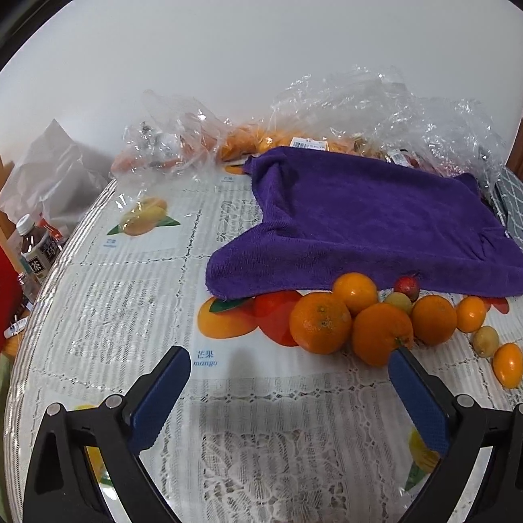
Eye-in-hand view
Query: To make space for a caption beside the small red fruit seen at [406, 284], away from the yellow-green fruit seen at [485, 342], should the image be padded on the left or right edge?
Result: Left.
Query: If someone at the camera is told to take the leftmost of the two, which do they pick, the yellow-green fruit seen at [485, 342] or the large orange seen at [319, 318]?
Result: The large orange.
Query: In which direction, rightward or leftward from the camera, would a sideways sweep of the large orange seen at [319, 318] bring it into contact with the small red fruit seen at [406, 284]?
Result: Rightward.
